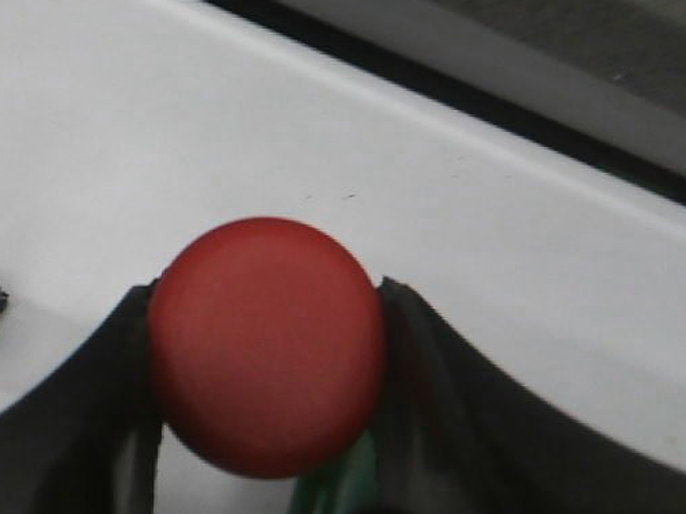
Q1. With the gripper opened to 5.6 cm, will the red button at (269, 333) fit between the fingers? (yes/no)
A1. Yes.

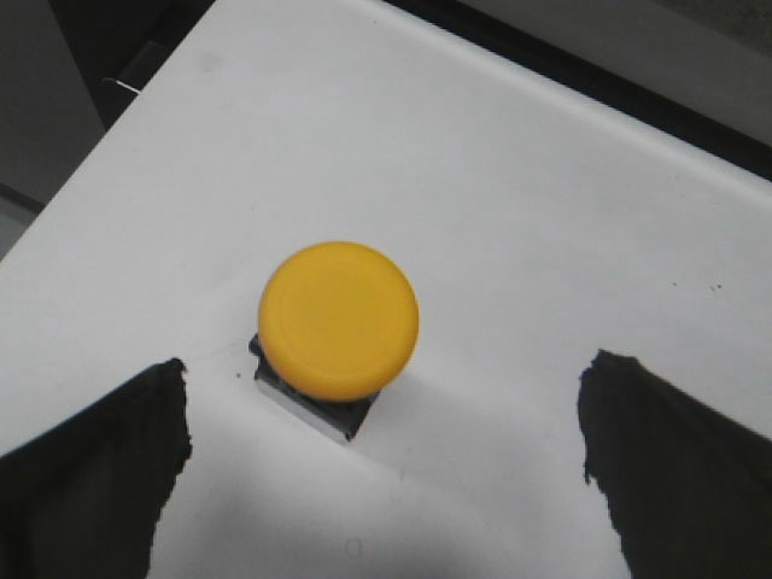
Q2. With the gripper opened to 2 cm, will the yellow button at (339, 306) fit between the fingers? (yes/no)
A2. No.

